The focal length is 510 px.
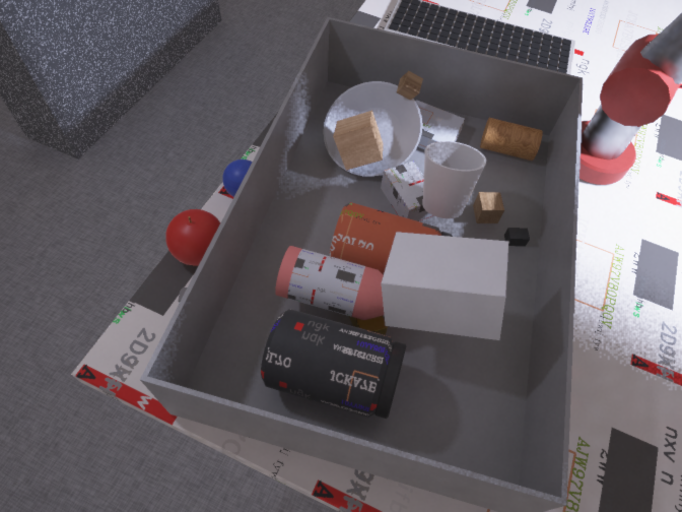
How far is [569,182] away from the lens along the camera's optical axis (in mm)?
661

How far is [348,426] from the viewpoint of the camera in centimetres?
58.1

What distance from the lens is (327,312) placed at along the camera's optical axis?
0.655 meters

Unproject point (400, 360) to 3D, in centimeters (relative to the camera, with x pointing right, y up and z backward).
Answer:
(6.2, -10.8, -52.8)

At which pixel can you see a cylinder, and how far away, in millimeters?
(510,139), 780 millimeters

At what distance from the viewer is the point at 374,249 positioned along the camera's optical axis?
0.611m

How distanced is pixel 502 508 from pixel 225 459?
2.695ft

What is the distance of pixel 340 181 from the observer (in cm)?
77.1

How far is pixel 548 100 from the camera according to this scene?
0.792 m

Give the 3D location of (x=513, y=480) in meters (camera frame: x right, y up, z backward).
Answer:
(0.191, -0.248, -0.557)

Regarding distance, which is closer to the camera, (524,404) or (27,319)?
(524,404)

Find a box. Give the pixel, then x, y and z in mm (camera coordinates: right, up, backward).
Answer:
(405, 191), at (91, 91, -715)

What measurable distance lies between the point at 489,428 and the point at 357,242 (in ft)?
0.874

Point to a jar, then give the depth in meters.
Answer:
[332,364], 0.525 meters

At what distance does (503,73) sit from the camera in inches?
30.60

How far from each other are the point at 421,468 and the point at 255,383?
0.735ft

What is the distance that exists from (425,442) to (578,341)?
0.248m

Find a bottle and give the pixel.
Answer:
(330, 283)

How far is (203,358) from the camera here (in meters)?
0.616

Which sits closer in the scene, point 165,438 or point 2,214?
point 165,438

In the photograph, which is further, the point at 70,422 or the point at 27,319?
the point at 27,319
